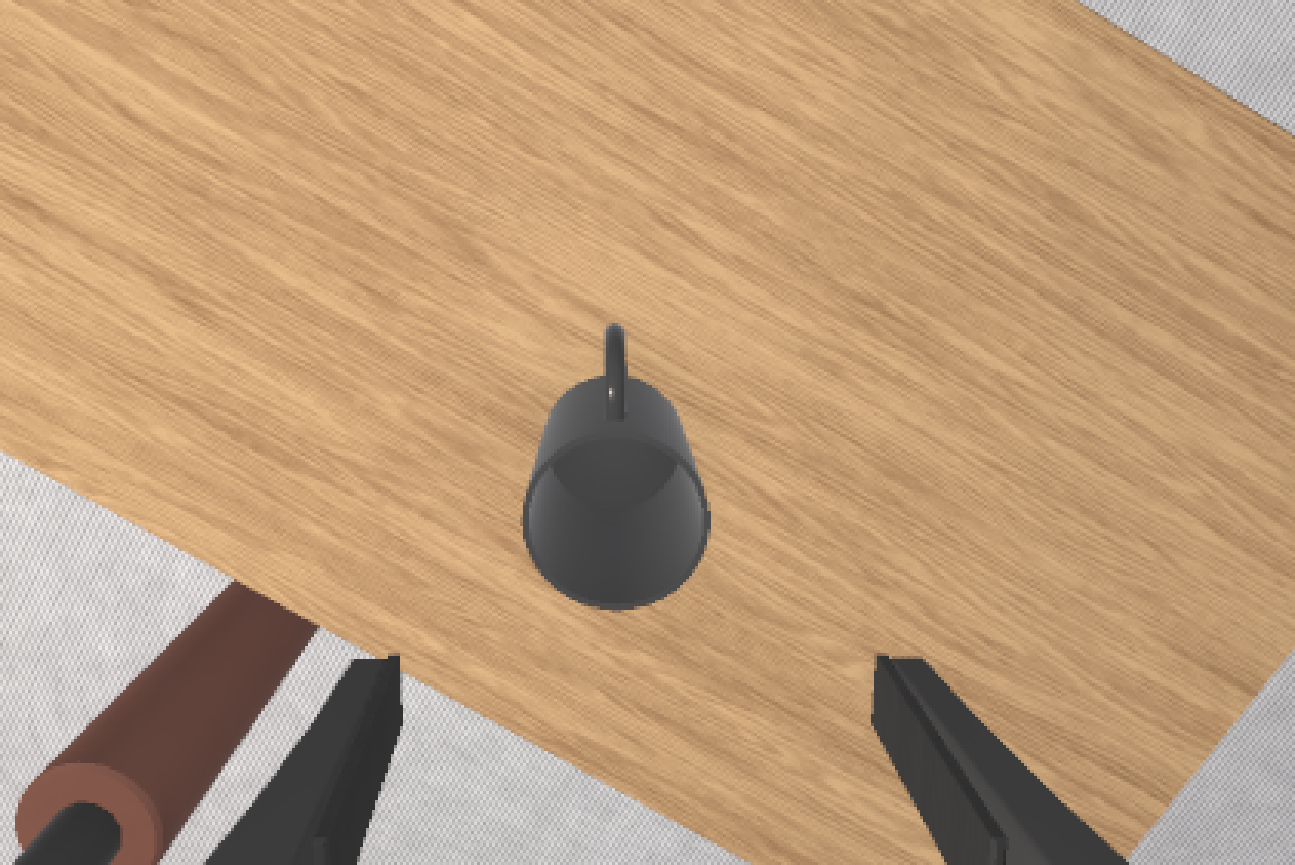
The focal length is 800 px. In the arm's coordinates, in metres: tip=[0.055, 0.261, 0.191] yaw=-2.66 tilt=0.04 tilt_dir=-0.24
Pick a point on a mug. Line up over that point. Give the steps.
Mug: at (616, 490)
Going straight down, the gripper lands at: (617, 392)
Offset right in the picture ≈ 0.001 m
Offset up in the picture ≈ -0.078 m
Picture right, in the arm's axes = (cos(yaw), sin(yaw)) = (cos(-2.66), sin(-2.66)) = (-0.886, -0.463)
Picture up, in the arm's axes = (-sin(yaw), cos(yaw)) = (0.463, -0.886)
Move = offset right × picture right + offset up × picture up = 0.001 × (-0.886, -0.463) + (-0.078) × (0.463, -0.886) = (-0.037, 0.069) m
Goal = tip + move = (0.055, 0.261) + (-0.037, 0.069) = (0.018, 0.330) m
Length of the move = √((-0.037)² + 0.069²) = 0.078 m
Lined up to begin with (within 0.02 m)? 0.078 ≥ 0.02, so no
